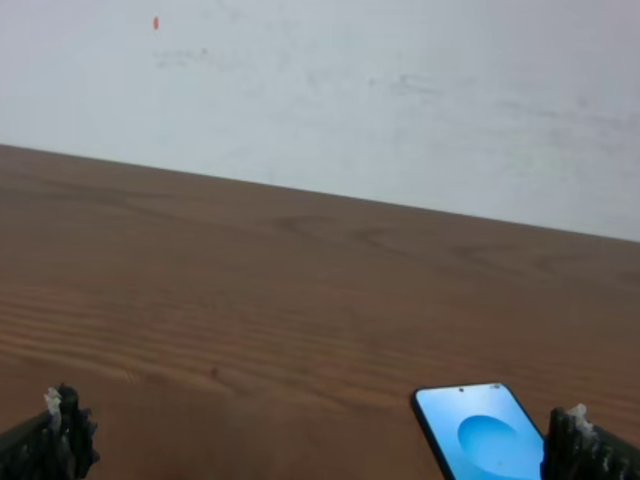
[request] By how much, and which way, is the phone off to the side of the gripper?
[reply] right: 10.4 centimetres
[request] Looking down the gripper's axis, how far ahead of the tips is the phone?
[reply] 15.6 centimetres
